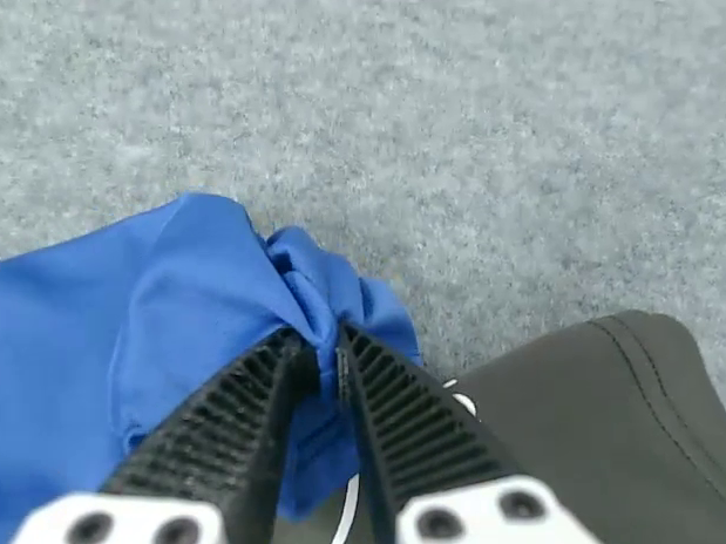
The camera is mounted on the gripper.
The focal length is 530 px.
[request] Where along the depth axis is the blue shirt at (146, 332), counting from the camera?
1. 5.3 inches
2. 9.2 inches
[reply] 1
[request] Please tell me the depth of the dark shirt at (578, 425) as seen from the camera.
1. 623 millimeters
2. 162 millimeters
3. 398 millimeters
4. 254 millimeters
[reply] 2
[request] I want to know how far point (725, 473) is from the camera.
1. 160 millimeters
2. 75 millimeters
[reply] 1
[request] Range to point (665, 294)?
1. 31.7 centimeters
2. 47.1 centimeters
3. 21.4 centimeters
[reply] 3
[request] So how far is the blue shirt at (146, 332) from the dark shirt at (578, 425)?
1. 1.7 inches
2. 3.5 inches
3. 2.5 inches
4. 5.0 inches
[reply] 4
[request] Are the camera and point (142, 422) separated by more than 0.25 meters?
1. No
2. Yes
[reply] 1
